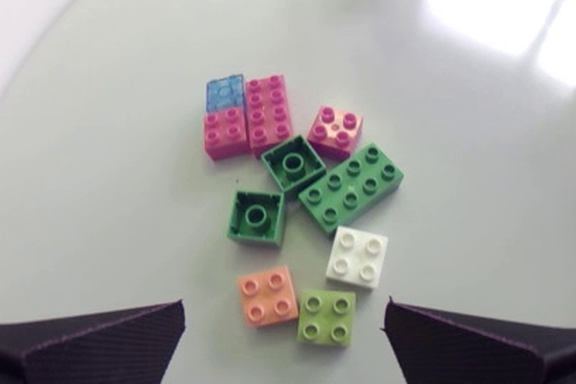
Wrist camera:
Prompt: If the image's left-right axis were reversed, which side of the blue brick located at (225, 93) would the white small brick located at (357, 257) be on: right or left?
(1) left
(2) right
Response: (1) left

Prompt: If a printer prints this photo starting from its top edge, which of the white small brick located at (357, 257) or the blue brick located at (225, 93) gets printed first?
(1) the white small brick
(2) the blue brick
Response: (2) the blue brick

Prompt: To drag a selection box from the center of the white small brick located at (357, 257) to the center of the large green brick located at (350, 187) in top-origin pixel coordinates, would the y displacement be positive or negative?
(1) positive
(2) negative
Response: (2) negative

